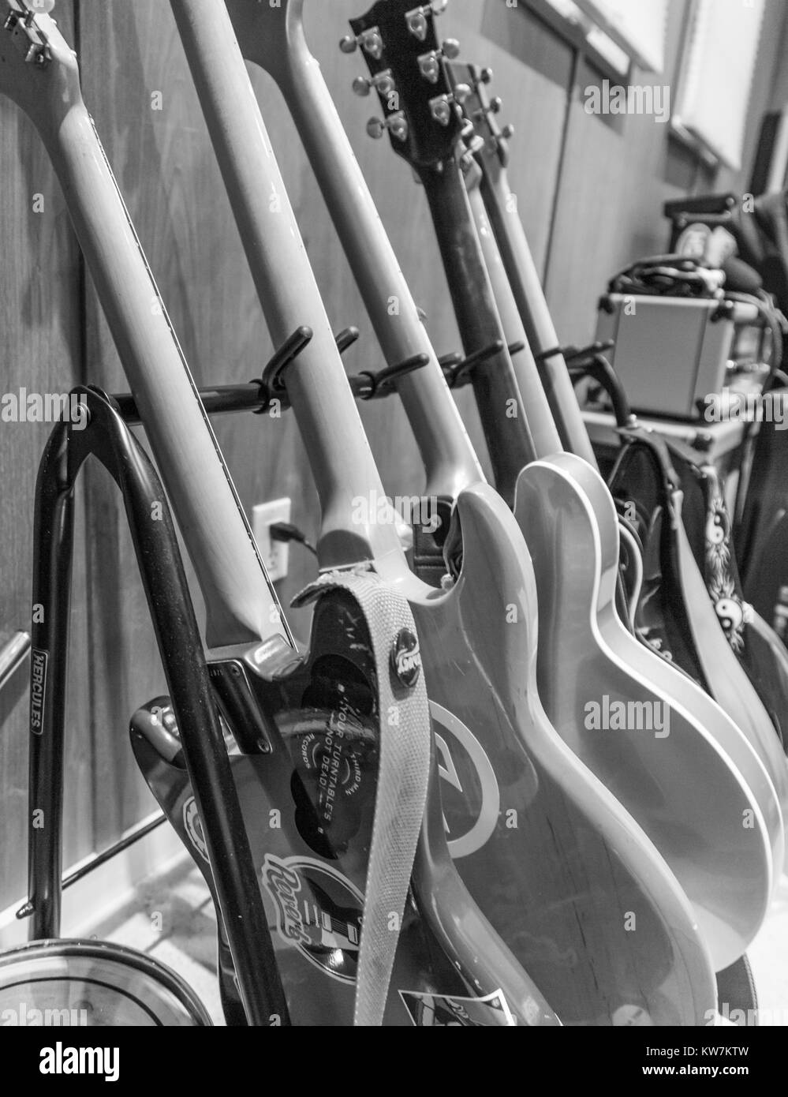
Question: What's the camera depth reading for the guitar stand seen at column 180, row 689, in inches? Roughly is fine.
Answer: About 28 in.

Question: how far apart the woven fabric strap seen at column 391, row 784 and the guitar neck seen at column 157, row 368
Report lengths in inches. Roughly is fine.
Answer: About 15 in.

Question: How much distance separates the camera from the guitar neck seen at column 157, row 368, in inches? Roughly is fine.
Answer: About 31 in.

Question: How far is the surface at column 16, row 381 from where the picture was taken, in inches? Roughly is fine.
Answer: About 35 in.

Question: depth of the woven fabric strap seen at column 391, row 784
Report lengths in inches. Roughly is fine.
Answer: About 27 in.

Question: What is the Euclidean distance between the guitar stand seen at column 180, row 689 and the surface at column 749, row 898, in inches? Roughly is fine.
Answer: About 23 in.

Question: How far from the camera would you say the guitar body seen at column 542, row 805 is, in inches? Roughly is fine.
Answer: About 33 in.

